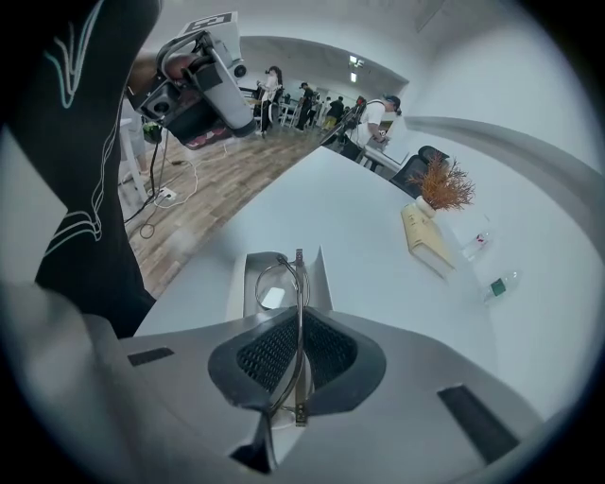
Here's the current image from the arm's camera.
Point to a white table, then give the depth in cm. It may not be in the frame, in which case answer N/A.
(378, 218), 35.2 cm
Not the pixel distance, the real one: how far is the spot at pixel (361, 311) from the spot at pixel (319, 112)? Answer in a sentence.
Measured in 3D, the distance from the spot at pixel (361, 311) to the spot at pixel (319, 112) is 538.7 cm.
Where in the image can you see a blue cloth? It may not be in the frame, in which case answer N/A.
N/A
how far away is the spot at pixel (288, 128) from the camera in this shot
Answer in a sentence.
The distance from the camera to the spot at pixel (288, 128) is 411.1 cm.
